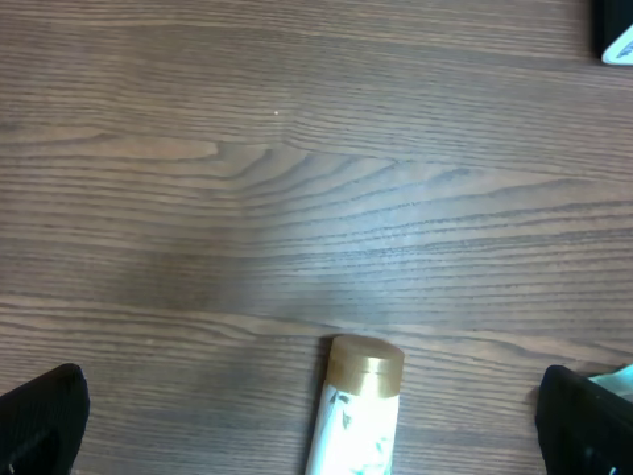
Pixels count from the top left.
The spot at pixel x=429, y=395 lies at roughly 30.7 cm from the camera.
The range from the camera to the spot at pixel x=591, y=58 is 33.1 cm.
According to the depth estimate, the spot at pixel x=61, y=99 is 30.5 cm from the camera.
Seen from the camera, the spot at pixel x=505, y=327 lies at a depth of 31.4 cm.
